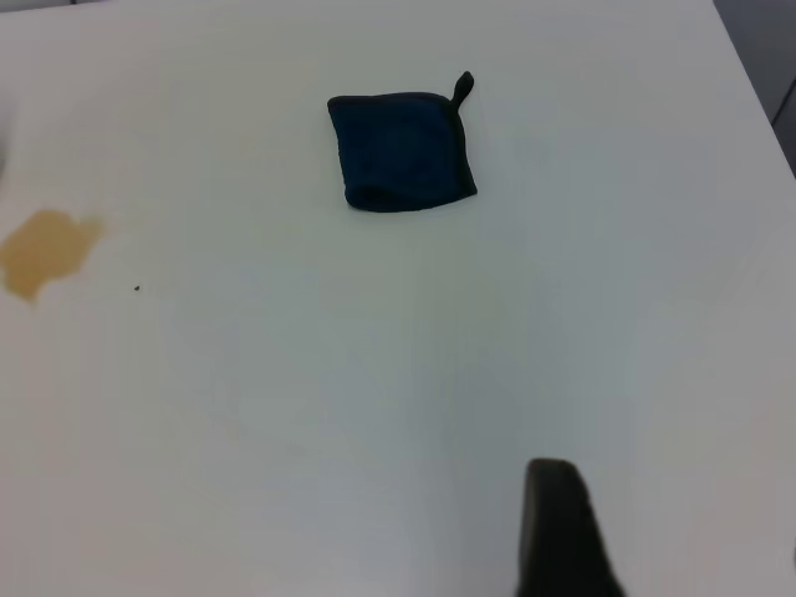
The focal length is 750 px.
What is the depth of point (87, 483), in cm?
50.5
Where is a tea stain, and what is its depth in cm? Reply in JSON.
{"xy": [49, 249], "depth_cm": 59.9}
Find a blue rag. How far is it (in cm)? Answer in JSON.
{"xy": [401, 149], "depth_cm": 62.1}
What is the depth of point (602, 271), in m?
0.569
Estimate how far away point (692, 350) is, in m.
0.535
